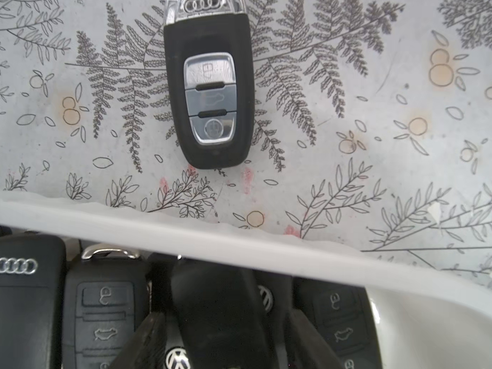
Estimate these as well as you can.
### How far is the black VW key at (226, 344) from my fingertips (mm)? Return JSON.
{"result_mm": 11}

